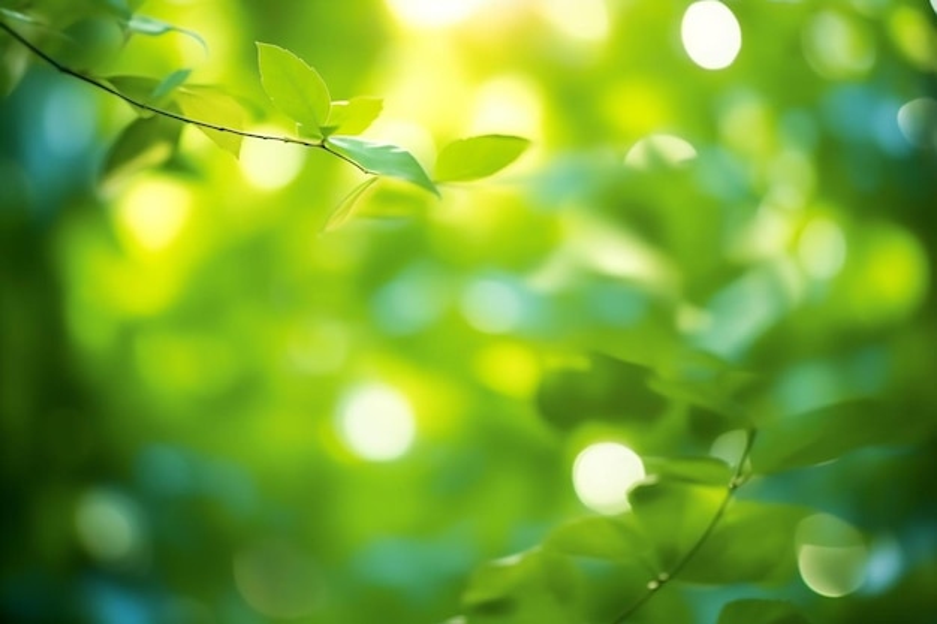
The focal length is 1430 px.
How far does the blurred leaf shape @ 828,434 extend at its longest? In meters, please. Approx. 0.060 meters.
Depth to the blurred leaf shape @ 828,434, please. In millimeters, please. Approx. 499 millimeters.
